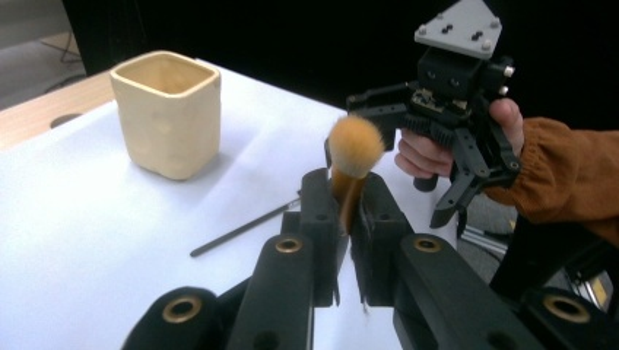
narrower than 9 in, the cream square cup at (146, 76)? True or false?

true

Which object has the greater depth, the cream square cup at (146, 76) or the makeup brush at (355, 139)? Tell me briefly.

The cream square cup lies farther out.

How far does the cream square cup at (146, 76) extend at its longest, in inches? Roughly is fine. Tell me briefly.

About 5 in, I think.

